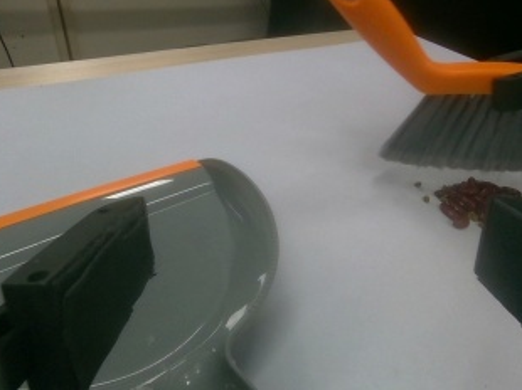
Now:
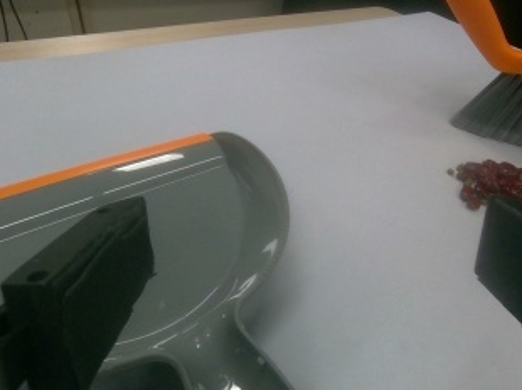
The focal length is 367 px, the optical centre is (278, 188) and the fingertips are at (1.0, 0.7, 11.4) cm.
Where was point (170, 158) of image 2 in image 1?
[160, 185]
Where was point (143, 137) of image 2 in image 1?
[133, 164]
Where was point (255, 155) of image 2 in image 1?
[242, 181]
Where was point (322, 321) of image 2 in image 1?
[313, 350]
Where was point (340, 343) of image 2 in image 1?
[333, 371]
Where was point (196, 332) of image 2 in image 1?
[185, 368]
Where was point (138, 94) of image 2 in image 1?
[127, 122]
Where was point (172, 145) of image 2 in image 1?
[162, 172]
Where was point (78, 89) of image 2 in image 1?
[65, 118]
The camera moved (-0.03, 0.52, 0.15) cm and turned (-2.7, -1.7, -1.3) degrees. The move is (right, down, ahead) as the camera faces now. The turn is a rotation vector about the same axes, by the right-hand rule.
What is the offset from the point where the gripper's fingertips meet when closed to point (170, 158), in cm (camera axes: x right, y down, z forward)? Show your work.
In image 1: (160, 185)
Lens distortion: small
Corrected for the turn = (160, 185) rotated by (2.7, 1.7, 1.3) degrees = (172, 165)
Shift in y = 165 - 158 = 7 px, too small to triangulate
Depth by eye ≈ 24.1 cm
Right of the camera = (x - centre x) * depth / focal length = (170 - 278) * 24.1 / 367 = -7.1 cm
Down from the camera = (y - centre y) * depth / focal length = (158 - 188) * 24.1 / 367 = -2.0 cm
Offset = (right, down, depth) - fingertips = (-7.1, -2.0, 24.1) - (1.0, 0.7, 11.4) = (-8.1, -2.7, 12.7) cm
Between the fingers? no
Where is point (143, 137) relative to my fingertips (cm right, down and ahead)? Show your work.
In image 1: (133, 164)
Lens distortion: small
Corrected for the turn = (133, 164) rotated by (2.7, 1.7, 1.3) degrees = (146, 144)
Shift in y = 144 - 137 = 7 px, too small to triangulate
Depth by eye ≈ 26.5 cm
Right of the camera = (x - centre x) * depth / focal length = (143 - 278) * 26.5 / 367 = -9.7 cm
Down from the camera = (y - centre y) * depth / focal length = (137 - 188) * 26.5 / 367 = -3.7 cm
Offset = (right, down, depth) - fingertips = (-9.7, -3.7, 26.5) - (1.0, 0.7, 11.4) = (-10.7, -4.4, 15.1) cm
Between the fingers? no
